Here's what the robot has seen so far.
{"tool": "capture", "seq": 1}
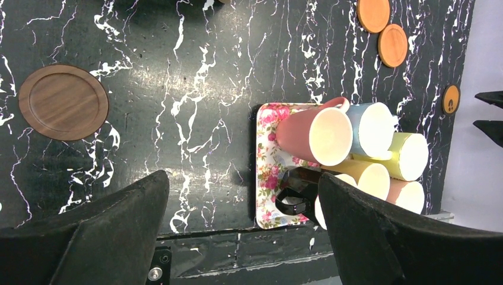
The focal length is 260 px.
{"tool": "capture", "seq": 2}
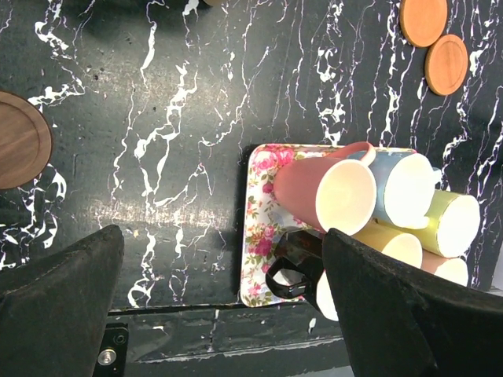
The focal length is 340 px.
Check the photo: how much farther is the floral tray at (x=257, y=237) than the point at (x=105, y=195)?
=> 3.7 inches
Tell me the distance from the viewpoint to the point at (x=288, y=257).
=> 16.3 inches
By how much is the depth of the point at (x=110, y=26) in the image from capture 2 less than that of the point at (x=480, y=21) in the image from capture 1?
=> 14.7 inches
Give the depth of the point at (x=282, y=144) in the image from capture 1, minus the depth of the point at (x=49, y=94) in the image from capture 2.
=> 4.5 inches
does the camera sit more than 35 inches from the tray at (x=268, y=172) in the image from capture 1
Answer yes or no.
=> no
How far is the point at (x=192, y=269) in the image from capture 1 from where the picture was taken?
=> 16.0 inches
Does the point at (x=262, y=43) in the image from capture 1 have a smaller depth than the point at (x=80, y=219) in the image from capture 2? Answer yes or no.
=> no
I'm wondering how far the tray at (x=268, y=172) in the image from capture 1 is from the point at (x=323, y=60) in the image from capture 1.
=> 9.2 inches
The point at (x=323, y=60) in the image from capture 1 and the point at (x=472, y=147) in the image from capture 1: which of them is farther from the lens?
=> the point at (x=472, y=147) in the image from capture 1
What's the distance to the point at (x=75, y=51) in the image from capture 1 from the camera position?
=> 12.0 inches
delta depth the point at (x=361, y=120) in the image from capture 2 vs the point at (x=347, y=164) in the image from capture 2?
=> 5.4 inches
